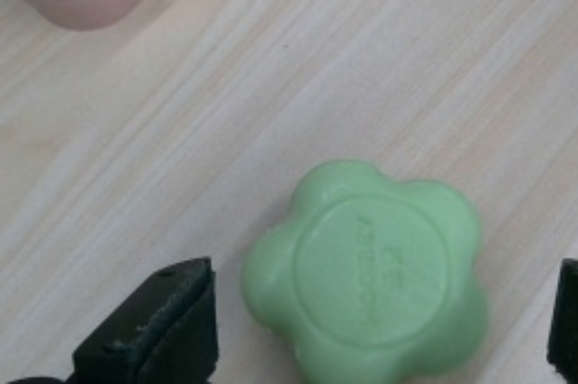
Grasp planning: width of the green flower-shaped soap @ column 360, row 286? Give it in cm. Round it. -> ~6cm
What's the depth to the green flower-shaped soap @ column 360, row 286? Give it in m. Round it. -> ~0.12m
